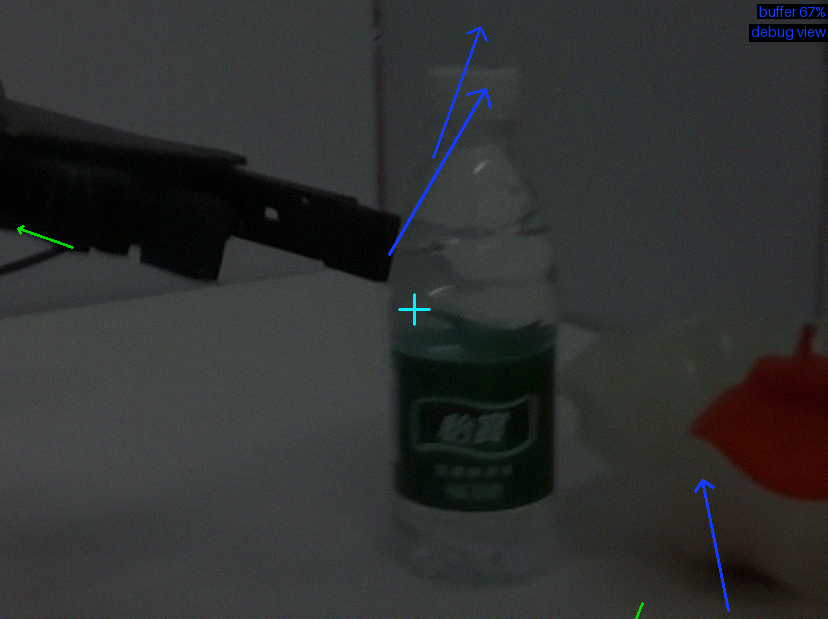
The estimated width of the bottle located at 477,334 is 0.06m.
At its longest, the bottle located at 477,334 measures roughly 0.18m.
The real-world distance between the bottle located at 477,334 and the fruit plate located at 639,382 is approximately 0.13m.
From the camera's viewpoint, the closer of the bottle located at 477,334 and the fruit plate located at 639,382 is the bottle.
